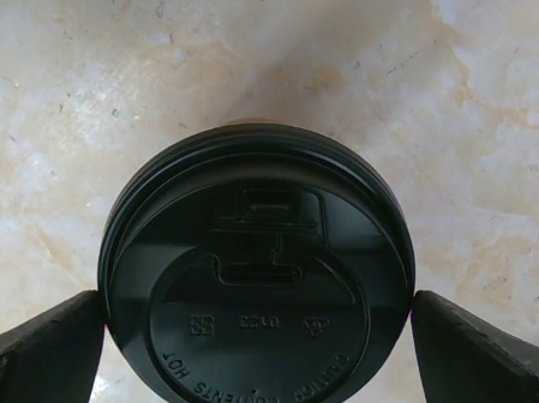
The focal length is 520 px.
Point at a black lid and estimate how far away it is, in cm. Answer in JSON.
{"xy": [255, 266], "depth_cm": 13.1}
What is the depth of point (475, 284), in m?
0.261
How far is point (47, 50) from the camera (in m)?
0.210
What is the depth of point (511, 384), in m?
0.089
